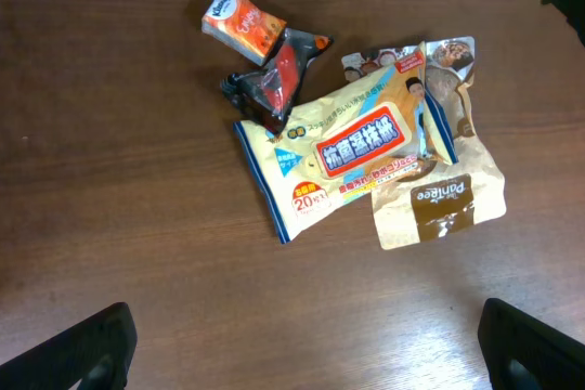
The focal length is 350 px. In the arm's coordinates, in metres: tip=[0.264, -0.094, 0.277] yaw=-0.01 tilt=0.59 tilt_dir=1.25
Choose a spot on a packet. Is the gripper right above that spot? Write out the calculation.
Packet: at (348, 146)
Where the gripper would land: (253, 253)
Gap right in the picture ≈ 0.090 m
Gap up in the picture ≈ 0.110 m
Picture right, in the arm's axes = (cos(yaw), sin(yaw)) = (cos(-0.01), sin(-0.01)) = (1.000, -0.010)
Picture up, in the arm's axes = (-sin(yaw), cos(yaw)) = (0.010, 1.000)
Move = gap right × picture right + gap up × picture up = 0.090 × (1.000, -0.010) + 0.110 × (0.010, 1.000) = (0.091, 0.109) m
Target = tip + move = (0.264, -0.094) + (0.091, 0.109) = (0.355, 0.015) m
Length of the move = √(0.091² + 0.109²) = 0.142 m
Lined up (within 0.02 m)? 0.142 ≥ 0.02, so no
